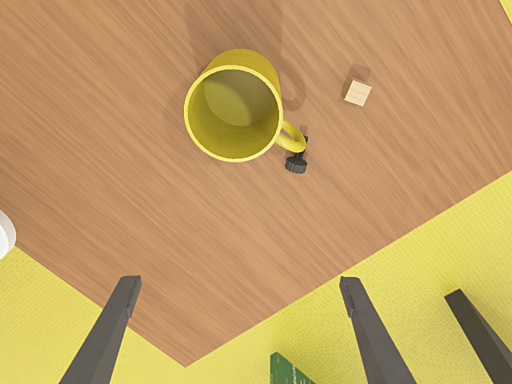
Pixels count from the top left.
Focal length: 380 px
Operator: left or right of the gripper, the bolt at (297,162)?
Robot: right
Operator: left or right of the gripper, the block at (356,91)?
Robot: right
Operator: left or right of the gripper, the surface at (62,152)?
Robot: left
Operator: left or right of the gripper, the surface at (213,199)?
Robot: left
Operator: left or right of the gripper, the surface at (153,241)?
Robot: left
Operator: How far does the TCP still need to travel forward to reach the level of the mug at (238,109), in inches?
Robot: 11.8
